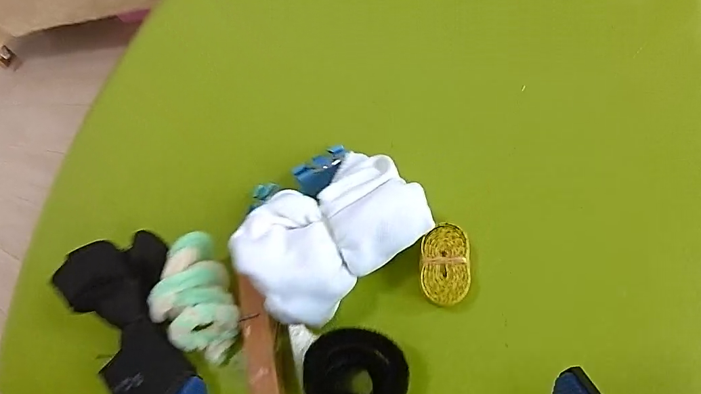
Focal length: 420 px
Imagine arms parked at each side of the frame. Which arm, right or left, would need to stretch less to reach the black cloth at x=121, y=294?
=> Left.
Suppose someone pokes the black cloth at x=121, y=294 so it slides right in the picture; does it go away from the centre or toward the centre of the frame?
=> Toward the centre.
